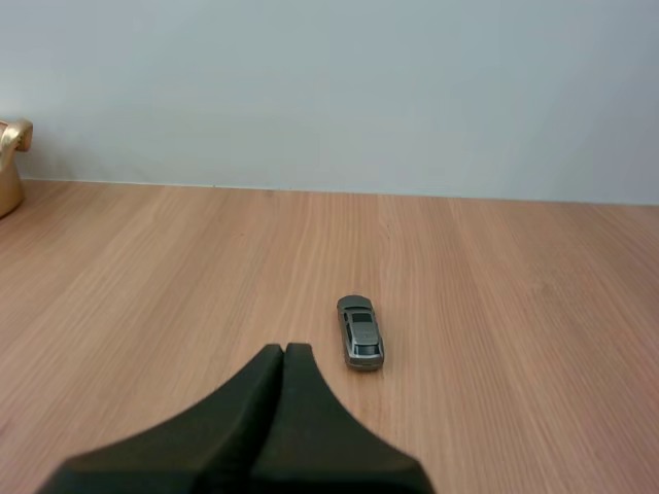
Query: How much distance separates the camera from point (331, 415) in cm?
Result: Close to 7.4 cm.
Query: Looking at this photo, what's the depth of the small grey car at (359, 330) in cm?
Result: 27.2 cm.
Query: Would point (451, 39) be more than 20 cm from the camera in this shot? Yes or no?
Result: Yes.
